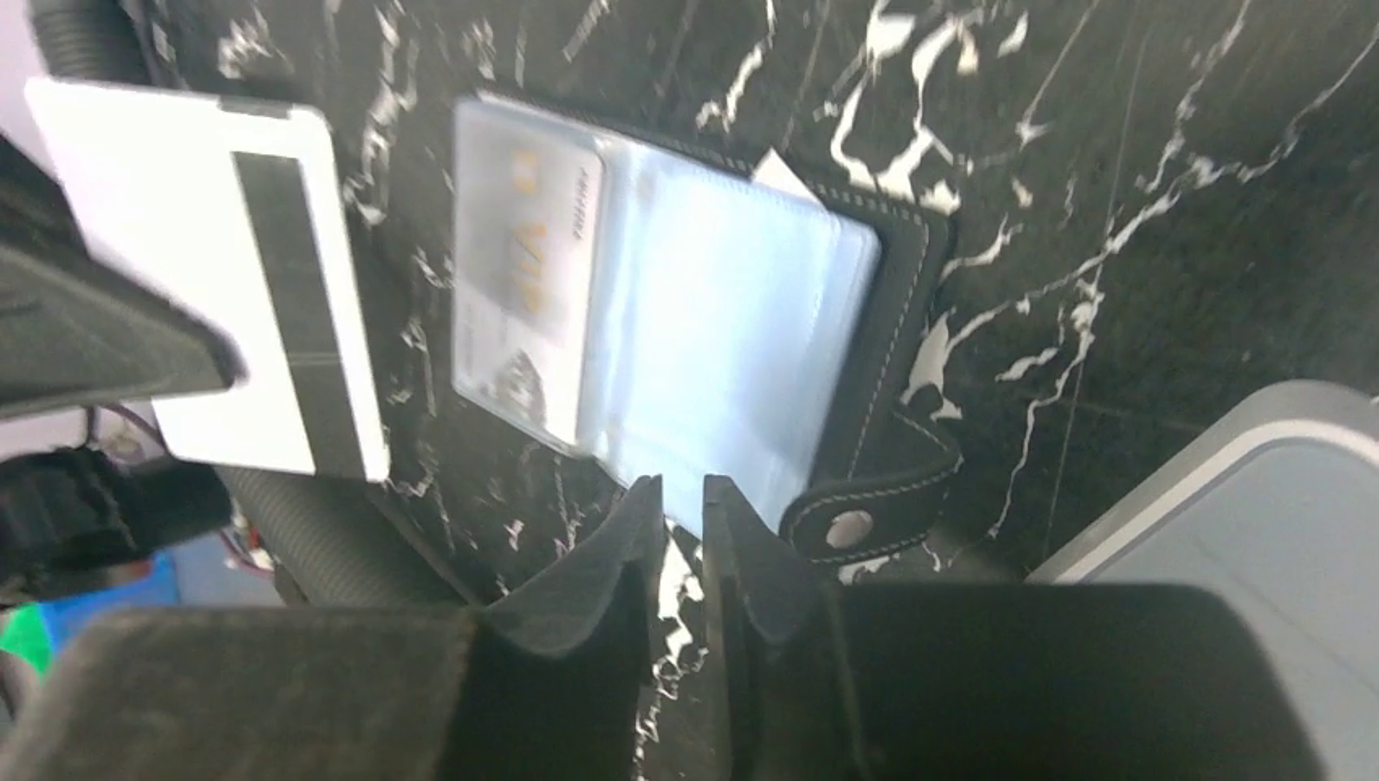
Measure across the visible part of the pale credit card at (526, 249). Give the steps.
Real size ~ 8.8 cm
Edges: (524, 423), (529, 128)
Apparent size = sqrt((529 - 524)**2 + (423 - 128)**2) = 295 px
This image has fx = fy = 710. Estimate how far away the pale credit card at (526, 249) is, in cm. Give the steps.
Depth = focal length * real size / apparent size = 710 * 8.8 / 295 = 21.2 cm
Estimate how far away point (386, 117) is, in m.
0.259
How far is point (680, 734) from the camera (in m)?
0.244
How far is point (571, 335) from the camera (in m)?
0.202
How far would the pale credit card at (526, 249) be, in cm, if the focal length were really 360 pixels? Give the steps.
Depth = focal length * real size / apparent size = 360 * 8.8 / 295 = 10.7 cm
